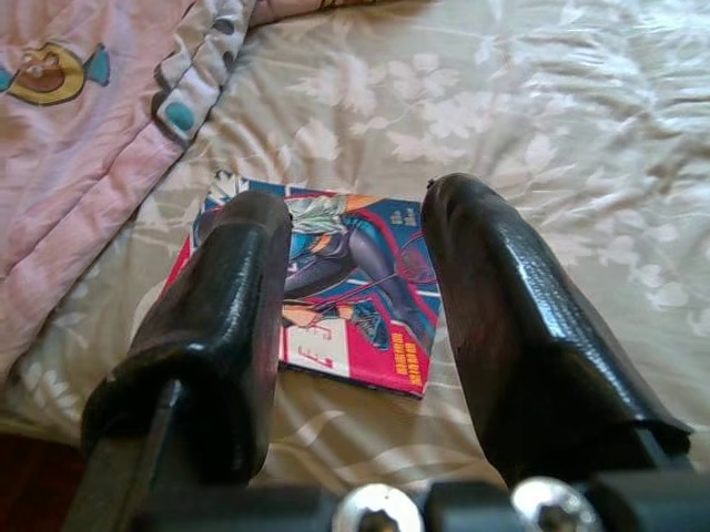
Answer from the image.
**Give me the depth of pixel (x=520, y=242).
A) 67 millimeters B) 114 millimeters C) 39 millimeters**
A) 67 millimeters

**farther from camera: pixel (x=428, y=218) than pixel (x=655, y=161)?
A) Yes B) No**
B) No

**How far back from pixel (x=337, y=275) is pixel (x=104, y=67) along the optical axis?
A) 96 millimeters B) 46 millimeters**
A) 96 millimeters

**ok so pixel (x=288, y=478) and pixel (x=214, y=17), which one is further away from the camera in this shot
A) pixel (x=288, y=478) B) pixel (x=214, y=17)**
B) pixel (x=214, y=17)

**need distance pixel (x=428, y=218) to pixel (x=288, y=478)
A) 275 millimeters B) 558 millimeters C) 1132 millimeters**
A) 275 millimeters

